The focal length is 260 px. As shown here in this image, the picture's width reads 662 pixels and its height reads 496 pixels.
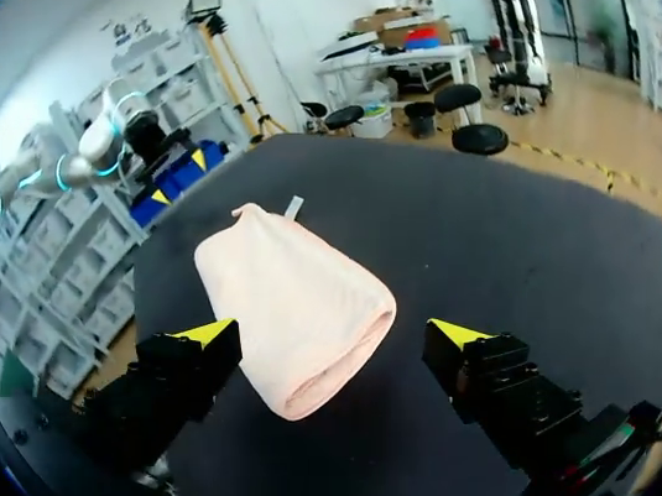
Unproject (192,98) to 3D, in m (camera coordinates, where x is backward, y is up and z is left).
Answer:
(-1.580, 1.151, 1.092)

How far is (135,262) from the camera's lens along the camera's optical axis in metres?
0.72

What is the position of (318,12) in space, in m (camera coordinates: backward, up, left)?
(-1.825, 2.354, 0.138)

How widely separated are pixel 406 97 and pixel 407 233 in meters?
2.75

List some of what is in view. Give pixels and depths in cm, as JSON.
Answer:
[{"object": "towel", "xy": [297, 302], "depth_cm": 29.3}]

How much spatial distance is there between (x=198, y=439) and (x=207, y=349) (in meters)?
0.30

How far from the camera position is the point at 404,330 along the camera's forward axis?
0.828 feet

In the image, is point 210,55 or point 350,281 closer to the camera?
point 350,281

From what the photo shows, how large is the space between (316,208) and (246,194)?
269 millimetres

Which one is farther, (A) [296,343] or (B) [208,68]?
(B) [208,68]

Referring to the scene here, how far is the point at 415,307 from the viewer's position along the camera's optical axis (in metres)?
0.27

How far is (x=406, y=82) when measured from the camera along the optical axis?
2386 millimetres

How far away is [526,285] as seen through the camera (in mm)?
217

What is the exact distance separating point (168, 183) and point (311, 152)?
1.48 m

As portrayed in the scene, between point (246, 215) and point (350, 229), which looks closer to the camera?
point (350, 229)

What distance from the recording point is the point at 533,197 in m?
0.28

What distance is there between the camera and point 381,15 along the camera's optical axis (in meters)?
1.84

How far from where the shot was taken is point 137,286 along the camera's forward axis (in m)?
0.59
